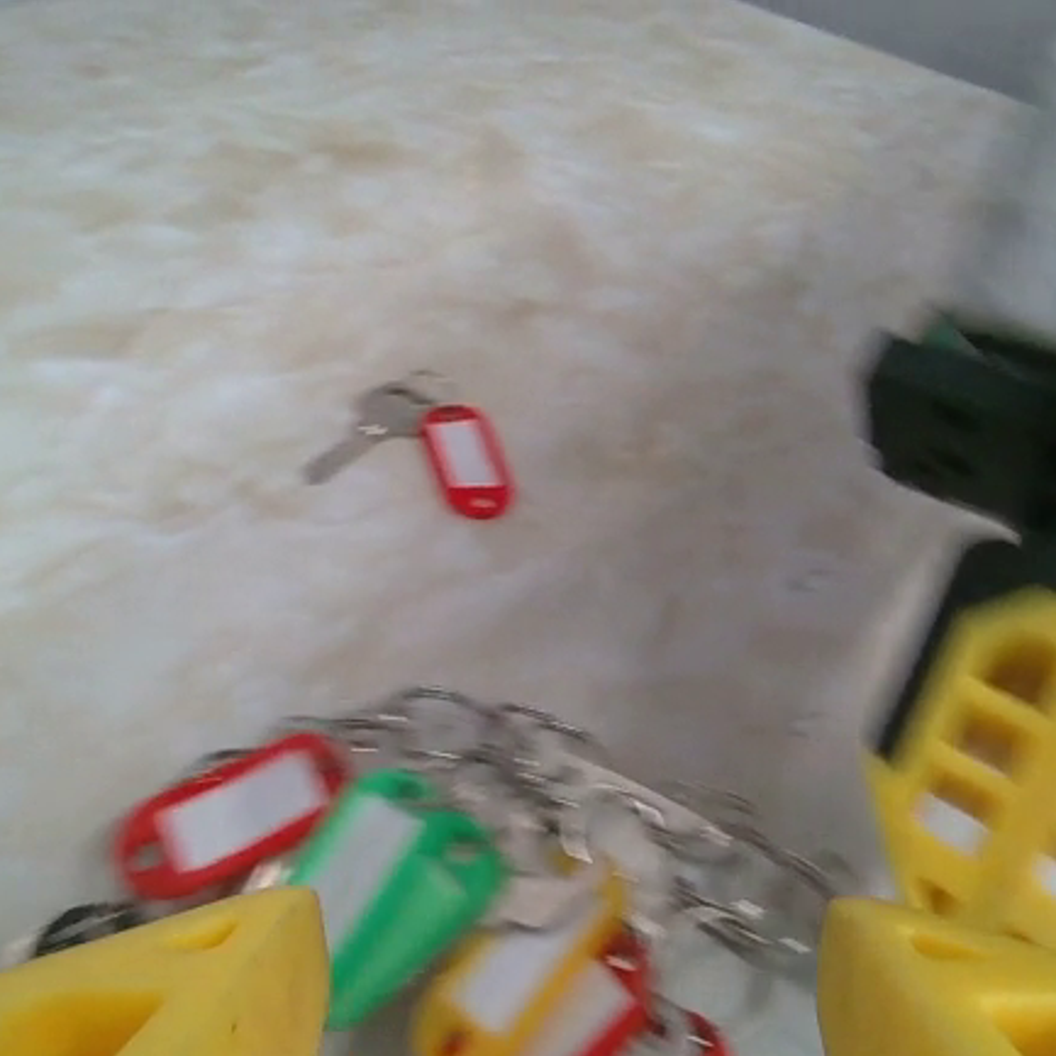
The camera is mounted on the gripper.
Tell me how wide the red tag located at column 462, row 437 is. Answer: It's about 2.2 centimetres across.
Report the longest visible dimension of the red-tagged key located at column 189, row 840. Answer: Somewhere around 4.9 centimetres.
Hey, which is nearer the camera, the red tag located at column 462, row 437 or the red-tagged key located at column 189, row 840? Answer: the red-tagged key
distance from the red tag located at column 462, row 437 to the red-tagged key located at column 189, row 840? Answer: It's about 15.3 centimetres.
